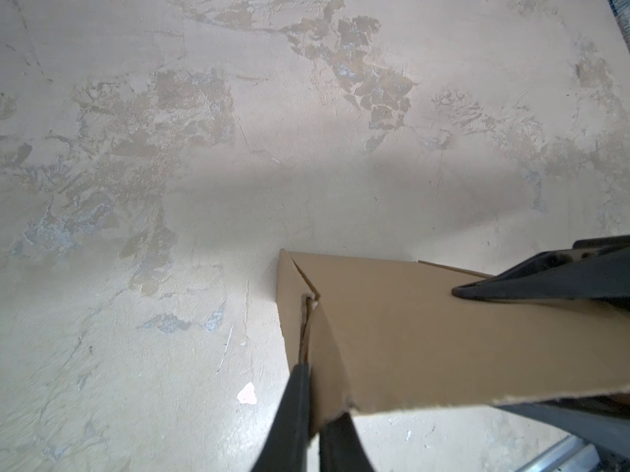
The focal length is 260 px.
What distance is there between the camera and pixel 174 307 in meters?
0.24

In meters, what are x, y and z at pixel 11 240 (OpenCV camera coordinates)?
(-0.256, 0.004, 0.219)

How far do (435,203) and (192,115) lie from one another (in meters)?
0.29

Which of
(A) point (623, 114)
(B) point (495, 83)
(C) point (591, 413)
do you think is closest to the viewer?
(C) point (591, 413)

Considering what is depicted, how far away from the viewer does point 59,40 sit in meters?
0.25

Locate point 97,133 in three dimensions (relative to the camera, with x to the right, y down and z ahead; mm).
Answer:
(-206, -91, 244)

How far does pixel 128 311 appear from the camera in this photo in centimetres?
23.2

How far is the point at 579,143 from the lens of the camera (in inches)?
15.52

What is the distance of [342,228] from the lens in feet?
0.95

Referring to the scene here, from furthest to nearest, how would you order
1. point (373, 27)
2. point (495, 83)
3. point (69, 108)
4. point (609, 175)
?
1. point (609, 175)
2. point (495, 83)
3. point (373, 27)
4. point (69, 108)

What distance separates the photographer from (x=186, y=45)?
0.28 meters

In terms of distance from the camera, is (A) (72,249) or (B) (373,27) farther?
(B) (373,27)

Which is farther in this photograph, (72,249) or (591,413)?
(72,249)

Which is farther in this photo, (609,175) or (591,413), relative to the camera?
(609,175)

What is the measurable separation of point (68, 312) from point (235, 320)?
0.14 metres

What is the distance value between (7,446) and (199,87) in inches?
12.78

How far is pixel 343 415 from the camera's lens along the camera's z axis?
0.07 meters

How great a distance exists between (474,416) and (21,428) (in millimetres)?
413

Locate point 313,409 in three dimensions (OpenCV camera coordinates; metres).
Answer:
(-0.001, 0.047, 0.079)

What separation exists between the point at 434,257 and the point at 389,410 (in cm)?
27.4

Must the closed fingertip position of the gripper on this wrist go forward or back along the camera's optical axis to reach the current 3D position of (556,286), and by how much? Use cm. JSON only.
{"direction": "forward", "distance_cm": 3.3}

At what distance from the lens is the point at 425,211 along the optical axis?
0.32 m

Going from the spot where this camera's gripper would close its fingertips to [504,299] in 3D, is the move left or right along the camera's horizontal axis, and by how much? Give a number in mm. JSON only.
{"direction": "right", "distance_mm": 101}

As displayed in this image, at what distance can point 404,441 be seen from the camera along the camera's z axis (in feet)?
0.90

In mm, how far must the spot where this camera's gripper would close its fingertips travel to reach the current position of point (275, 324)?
171

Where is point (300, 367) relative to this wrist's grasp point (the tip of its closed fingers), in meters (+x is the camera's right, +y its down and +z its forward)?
(-0.003, -0.007, -0.006)
